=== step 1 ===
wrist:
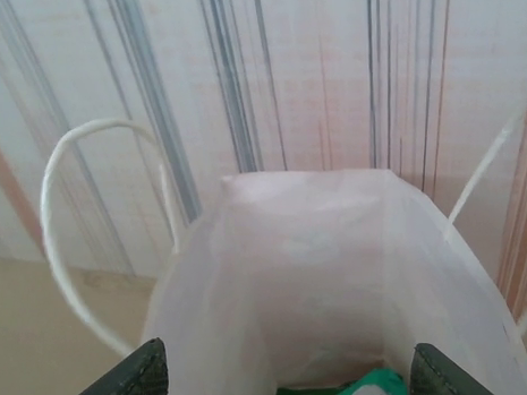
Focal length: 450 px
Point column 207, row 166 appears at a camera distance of 0.48 m.
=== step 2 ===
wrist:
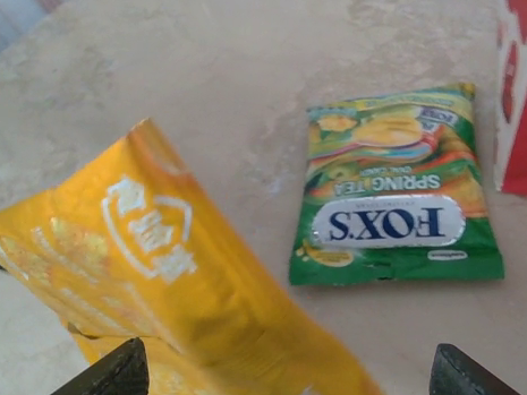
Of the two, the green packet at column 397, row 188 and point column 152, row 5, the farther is point column 152, row 5.
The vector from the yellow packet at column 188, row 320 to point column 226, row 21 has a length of 0.50 m.
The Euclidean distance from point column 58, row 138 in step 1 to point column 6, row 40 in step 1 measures 0.11 m.
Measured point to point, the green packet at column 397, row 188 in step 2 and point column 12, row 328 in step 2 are 0.33 m apart.
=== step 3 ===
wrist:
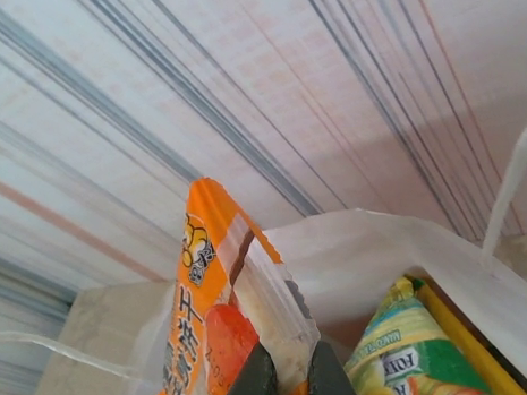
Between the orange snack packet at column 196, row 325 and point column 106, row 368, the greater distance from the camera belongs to point column 106, row 368.
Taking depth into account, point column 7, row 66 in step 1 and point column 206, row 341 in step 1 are 0.38 m apart.
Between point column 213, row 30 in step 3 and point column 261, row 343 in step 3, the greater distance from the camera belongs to point column 213, row 30 in step 3.
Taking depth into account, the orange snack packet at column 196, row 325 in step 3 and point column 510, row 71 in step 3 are 0.26 m apart.
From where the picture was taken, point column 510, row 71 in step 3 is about 0.27 m away.
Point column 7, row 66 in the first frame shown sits 0.48 m from the camera.
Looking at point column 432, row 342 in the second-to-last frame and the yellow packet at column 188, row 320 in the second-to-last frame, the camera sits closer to the yellow packet at column 188, row 320 in the second-to-last frame.
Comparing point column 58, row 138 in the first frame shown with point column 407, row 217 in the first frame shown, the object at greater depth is point column 58, row 138 in the first frame shown.
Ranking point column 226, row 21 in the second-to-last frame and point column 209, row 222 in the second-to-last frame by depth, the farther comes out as point column 226, row 21 in the second-to-last frame.
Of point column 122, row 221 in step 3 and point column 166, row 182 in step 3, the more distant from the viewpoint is point column 122, row 221 in step 3.
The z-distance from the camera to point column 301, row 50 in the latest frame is 0.30 m.
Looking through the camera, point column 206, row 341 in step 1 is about 0.28 m away.
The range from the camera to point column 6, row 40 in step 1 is 0.46 m.
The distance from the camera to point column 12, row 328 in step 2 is 0.37 m.
